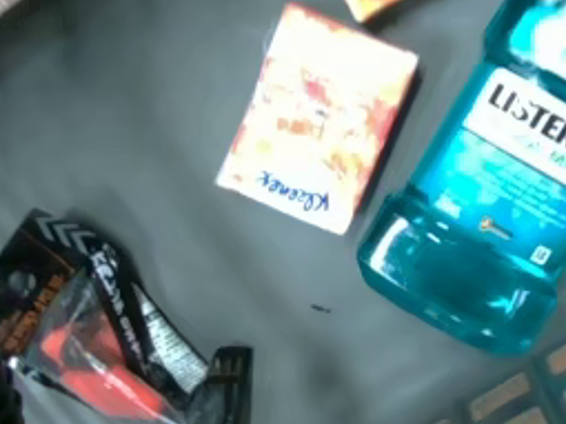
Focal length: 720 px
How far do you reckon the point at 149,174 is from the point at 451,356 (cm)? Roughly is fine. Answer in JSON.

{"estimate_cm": 15}

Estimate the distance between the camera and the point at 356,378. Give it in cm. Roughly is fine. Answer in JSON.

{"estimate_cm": 32}

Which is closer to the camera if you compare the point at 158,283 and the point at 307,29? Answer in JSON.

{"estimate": "point at 307,29"}

